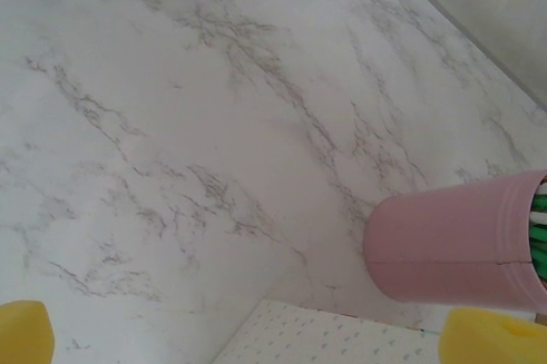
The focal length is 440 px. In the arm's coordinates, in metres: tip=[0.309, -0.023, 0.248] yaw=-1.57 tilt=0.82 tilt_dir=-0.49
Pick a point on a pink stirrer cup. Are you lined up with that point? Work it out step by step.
Pink stirrer cup: at (450, 249)
Where the gripper would land if lowered vertically: (96, 291)
Error right in the image ~ 0.239 m
Error up in the image ~ 0.033 m
Image right, in the arm's axes = (cos(yaw), sin(yaw)) = (cos(-1.57), sin(-1.57)) = (0.001, -1.000)
Image up, in the arm's axes = (-sin(yaw), cos(yaw)) = (1.000, 0.001)
Move = error right * image right + error up * image up = 0.239 * (0.001, -1.000) + 0.033 * (1.000, 0.001) = (0.033, -0.239) m
Goal = tip + move = (0.309, -0.023) + (0.033, -0.239) = (0.342, -0.262) m
Length of the move = sqrt(0.033**2 + (-0.239)**2) = 0.241 m
Lined up (within 0.02 m)? 0.241 >= 0.02, so no
